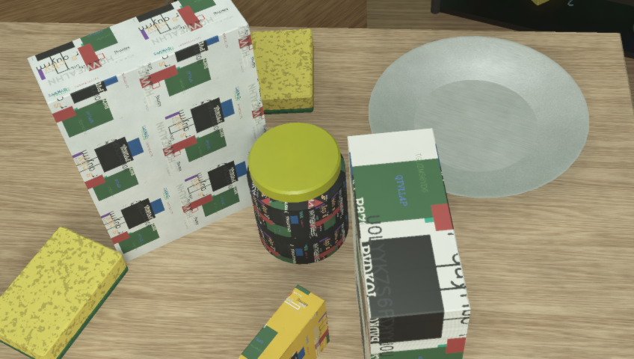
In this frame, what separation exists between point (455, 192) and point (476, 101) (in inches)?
5.54

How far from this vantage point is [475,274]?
0.753 m

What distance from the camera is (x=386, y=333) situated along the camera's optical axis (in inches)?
19.99

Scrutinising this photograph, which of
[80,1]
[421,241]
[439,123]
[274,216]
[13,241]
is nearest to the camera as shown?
[421,241]

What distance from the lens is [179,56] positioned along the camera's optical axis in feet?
2.092

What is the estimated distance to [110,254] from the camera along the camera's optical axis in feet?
2.491

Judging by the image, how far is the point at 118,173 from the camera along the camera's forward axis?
2.284 feet

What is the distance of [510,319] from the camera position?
28.47 inches

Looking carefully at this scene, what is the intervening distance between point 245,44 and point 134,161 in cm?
13.7

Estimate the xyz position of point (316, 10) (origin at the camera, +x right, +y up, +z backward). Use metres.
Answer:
(-0.001, 0.369, -1.808)

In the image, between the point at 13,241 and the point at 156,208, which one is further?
the point at 13,241

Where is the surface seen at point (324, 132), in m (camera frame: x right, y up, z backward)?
(0.007, 0.041, -0.722)

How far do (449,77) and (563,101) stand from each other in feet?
0.403

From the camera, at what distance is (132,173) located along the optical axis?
0.704 meters

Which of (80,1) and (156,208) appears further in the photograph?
(80,1)

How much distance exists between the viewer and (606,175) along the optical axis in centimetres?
81.2

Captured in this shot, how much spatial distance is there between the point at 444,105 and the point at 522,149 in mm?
97

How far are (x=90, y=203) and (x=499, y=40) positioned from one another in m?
0.467

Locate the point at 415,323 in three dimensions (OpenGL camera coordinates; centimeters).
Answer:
(6.0, -8.7, -50.0)

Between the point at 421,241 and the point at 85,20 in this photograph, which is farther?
the point at 85,20

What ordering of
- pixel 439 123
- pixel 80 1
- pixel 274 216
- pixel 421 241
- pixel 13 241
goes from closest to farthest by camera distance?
1. pixel 421 241
2. pixel 274 216
3. pixel 13 241
4. pixel 439 123
5. pixel 80 1

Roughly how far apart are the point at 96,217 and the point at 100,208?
0.365 ft

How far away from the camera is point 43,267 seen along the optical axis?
755 mm
